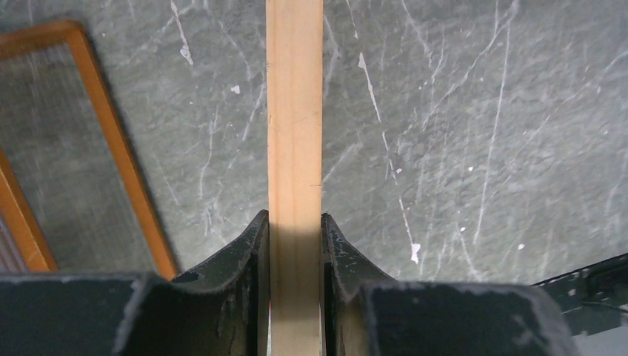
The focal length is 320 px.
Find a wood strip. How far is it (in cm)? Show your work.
Position in the image: (293, 15)
Edges: (268, 178), (321, 178)
Apparent span = 321 - 268 = 53 px
True span: about 1.9 cm
Depth = focal length * true span / apparent span = 320 * 1.9 / 53 = 11.5 cm
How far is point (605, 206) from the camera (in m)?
0.514
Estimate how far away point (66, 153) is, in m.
0.426
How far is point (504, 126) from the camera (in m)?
0.478
